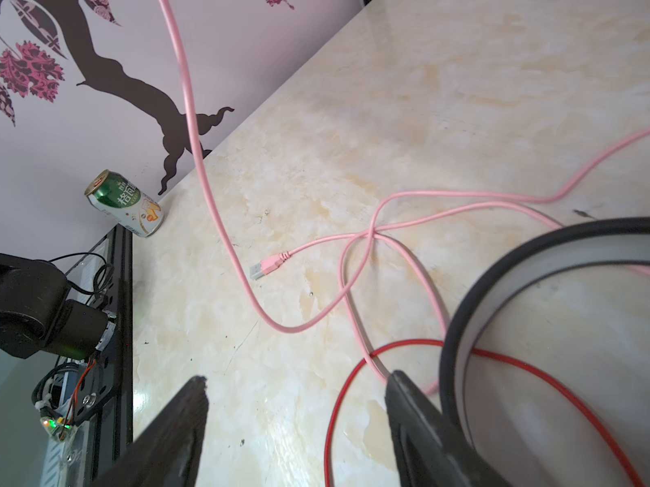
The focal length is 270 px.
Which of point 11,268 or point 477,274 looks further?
point 11,268

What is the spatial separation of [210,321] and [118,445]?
0.474 ft

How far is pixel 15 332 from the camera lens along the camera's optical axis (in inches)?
10.15

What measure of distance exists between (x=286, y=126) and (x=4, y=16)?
45.7cm

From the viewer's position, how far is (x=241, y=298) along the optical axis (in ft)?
0.987

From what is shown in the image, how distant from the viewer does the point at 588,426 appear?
15.7cm

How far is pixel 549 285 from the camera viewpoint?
0.634 feet

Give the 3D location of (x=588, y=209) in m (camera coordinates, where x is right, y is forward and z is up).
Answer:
(0.177, 0.207, 0.022)

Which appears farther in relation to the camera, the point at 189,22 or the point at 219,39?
the point at 219,39

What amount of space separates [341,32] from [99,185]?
53.7 centimetres

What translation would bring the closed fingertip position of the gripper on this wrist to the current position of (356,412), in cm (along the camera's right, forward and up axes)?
(3.3, 10.4, -6.4)

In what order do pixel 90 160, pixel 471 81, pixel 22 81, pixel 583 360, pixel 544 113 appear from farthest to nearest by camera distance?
pixel 90 160 > pixel 22 81 > pixel 471 81 > pixel 544 113 > pixel 583 360

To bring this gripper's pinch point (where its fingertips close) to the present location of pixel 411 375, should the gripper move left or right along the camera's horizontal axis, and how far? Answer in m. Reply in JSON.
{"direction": "right", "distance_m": 0.069}

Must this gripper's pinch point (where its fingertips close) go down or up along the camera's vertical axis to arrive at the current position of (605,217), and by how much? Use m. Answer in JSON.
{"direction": "up", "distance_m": 0.063}

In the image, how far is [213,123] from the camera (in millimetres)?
590

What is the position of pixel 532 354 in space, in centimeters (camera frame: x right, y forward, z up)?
(12.0, 17.9, -6.1)

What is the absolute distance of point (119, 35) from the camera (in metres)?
0.433

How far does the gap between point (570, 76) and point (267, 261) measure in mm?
329

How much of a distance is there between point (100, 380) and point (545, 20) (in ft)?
2.111

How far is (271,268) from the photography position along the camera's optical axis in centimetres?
29.7

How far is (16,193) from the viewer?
45.9 centimetres

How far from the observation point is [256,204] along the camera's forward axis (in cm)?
37.9

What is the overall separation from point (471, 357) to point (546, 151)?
17.1 cm

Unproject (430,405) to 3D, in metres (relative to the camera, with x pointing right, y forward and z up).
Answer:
(0.028, 0.080, -0.041)

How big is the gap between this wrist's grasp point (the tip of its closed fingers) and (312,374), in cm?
14.0

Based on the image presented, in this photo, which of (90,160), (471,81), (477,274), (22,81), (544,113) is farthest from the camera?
(90,160)

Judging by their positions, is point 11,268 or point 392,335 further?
point 11,268
